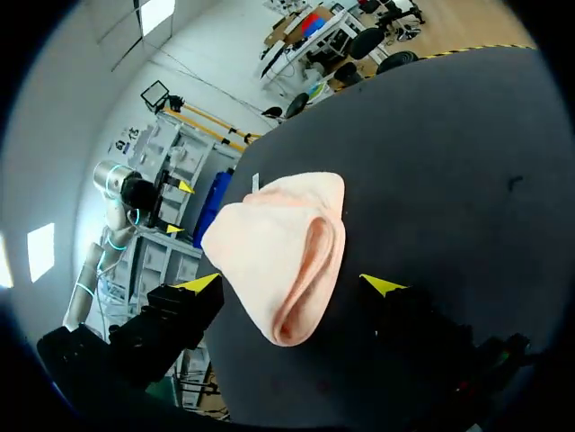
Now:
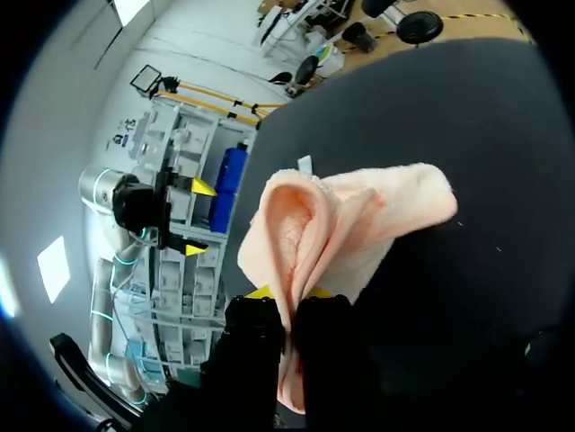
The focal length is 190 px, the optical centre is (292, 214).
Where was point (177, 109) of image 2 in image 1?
[178, 128]
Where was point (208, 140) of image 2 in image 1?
[202, 162]
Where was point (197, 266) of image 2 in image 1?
[176, 279]
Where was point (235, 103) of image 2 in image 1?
[231, 130]
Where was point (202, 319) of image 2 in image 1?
hidden
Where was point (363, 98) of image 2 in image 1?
[298, 132]
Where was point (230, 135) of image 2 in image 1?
[222, 160]
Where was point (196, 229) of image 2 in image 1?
[179, 243]
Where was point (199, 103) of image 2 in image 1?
[198, 125]
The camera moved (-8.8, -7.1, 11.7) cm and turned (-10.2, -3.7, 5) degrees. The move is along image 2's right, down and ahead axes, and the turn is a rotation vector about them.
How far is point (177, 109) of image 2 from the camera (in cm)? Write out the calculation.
In image 1: (178, 128)
Lens distortion: too large to triangulate
Estimated depth ≈ 135.2 cm
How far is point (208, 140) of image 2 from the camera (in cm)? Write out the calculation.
In image 1: (202, 162)
Lens distortion: too large to triangulate
Estimated depth ≈ 159.8 cm
